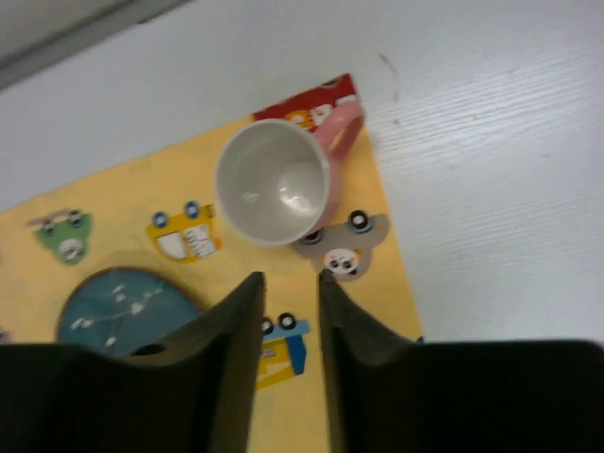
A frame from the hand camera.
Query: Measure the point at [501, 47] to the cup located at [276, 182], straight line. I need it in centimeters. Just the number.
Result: 21.1
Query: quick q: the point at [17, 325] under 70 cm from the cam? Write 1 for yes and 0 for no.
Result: 1
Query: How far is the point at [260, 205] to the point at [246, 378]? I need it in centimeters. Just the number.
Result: 19.8
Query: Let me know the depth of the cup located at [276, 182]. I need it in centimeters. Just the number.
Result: 31.8
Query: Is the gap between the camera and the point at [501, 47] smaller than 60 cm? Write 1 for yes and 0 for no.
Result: 1
